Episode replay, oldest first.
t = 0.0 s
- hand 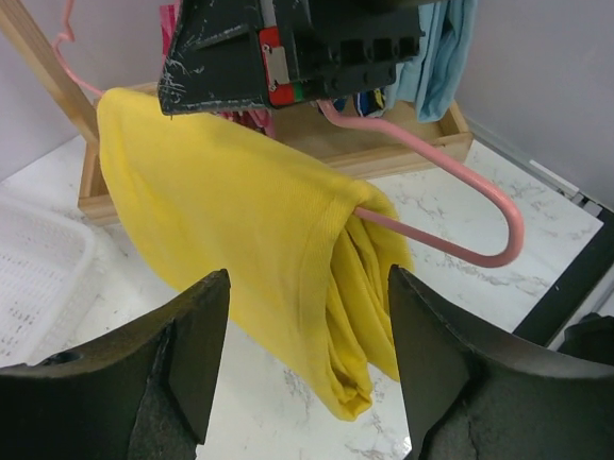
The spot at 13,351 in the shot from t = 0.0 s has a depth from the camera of 0.534 metres.
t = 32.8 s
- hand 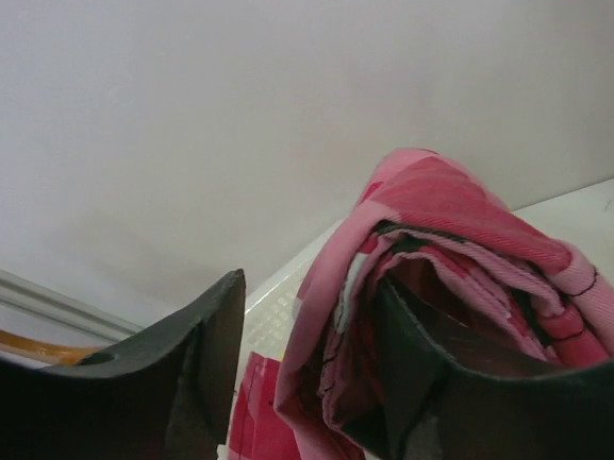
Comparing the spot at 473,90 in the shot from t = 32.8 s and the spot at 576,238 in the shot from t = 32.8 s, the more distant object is the spot at 576,238 in the shot from t = 32.8 s.
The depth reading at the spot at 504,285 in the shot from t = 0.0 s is 0.537 metres.
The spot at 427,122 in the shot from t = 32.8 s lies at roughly 0.328 metres from the camera.
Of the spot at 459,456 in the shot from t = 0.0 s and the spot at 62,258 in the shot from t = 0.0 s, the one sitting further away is the spot at 62,258 in the shot from t = 0.0 s.
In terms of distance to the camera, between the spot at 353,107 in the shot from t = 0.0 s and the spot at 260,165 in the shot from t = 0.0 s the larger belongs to the spot at 353,107 in the shot from t = 0.0 s.
